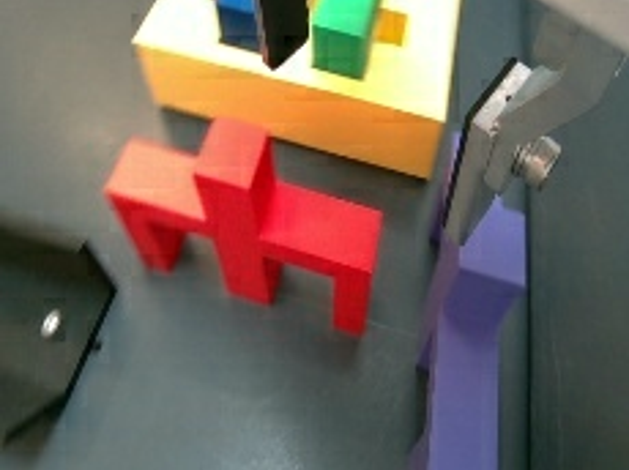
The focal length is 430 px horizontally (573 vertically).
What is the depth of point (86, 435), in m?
0.25
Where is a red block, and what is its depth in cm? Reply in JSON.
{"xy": [231, 195], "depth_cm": 21.1}
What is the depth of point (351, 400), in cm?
26.2
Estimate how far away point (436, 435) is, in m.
0.19
